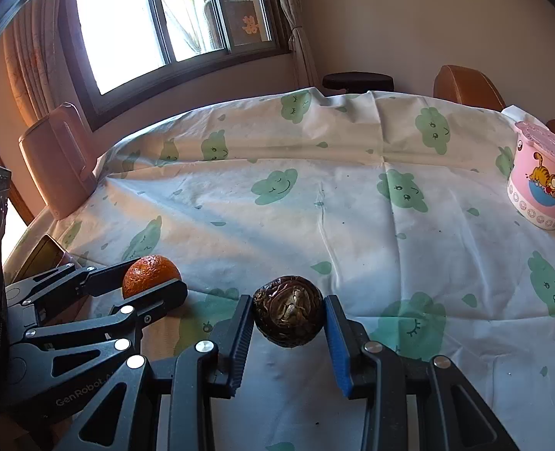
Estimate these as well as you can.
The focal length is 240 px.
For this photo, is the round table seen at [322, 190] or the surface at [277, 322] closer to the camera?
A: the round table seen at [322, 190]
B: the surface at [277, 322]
B: the surface at [277, 322]

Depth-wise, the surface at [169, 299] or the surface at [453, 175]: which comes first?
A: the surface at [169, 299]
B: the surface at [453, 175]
A: the surface at [169, 299]

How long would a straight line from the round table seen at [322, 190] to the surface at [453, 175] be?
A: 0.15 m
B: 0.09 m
A: 0.15 m

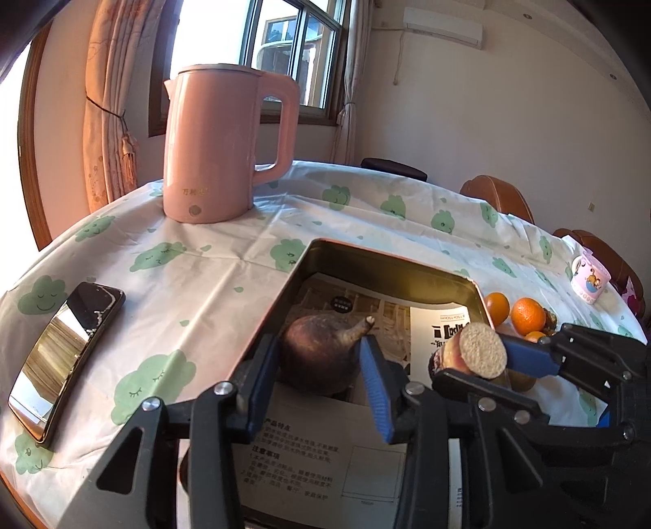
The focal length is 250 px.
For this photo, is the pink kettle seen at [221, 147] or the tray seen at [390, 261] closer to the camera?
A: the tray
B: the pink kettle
A: the tray

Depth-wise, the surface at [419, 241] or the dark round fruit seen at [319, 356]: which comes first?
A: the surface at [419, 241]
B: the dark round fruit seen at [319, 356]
B: the dark round fruit seen at [319, 356]

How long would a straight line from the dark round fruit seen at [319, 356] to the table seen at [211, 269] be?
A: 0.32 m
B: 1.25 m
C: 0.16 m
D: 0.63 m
C: 0.16 m

